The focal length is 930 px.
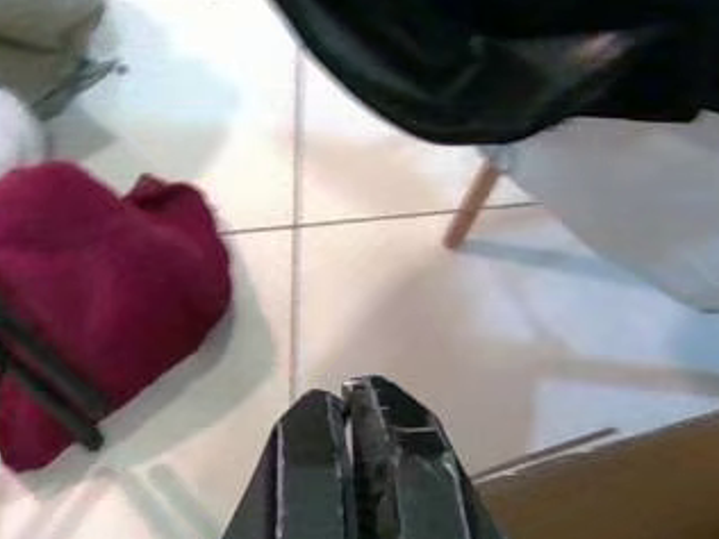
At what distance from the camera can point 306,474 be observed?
0.083m

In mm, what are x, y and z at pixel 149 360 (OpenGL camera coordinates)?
(-213, -92, -924)

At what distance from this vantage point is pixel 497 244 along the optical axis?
1013 mm

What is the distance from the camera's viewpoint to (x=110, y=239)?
892mm

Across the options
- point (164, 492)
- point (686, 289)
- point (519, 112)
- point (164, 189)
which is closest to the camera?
point (519, 112)

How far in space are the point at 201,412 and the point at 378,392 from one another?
866mm

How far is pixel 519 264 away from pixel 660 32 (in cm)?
50.1

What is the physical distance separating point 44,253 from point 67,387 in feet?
0.430

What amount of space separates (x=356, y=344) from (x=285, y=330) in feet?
0.257

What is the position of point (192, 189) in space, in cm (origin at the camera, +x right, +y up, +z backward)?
(-19.7, 9.3, -108.2)

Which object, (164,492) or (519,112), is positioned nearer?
(519,112)

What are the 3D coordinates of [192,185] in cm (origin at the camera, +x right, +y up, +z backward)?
(-19.8, 10.0, -109.2)

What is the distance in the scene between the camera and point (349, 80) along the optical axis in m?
0.603

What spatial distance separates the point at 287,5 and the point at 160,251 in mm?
385

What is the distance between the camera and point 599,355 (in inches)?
36.14

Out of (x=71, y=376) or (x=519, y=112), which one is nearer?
(x=519, y=112)

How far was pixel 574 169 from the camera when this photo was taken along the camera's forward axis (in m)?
0.681

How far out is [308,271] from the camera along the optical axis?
102.5 centimetres

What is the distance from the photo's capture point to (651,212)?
68.5cm

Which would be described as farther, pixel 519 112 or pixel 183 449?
pixel 183 449

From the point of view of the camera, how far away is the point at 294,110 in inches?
46.24

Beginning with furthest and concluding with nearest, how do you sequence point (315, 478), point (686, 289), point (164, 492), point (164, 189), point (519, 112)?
point (164, 189) → point (164, 492) → point (686, 289) → point (519, 112) → point (315, 478)

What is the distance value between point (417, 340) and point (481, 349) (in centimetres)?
6.5
